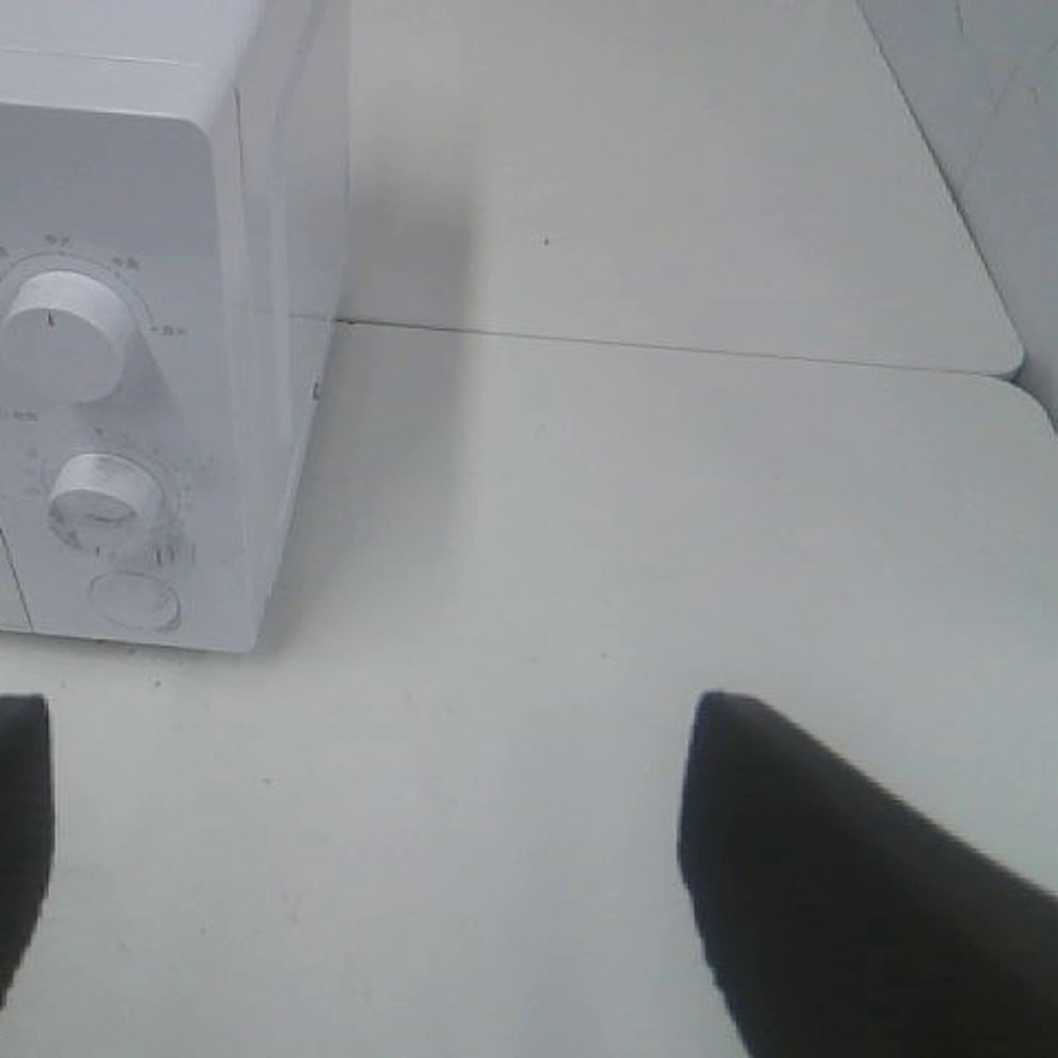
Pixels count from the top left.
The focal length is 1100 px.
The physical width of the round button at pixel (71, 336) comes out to 4 cm.
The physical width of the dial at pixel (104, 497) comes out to 4 cm.
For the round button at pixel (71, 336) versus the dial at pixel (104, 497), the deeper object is the dial.
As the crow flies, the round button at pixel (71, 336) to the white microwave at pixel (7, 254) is 3 cm.
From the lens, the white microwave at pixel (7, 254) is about 32 cm away.
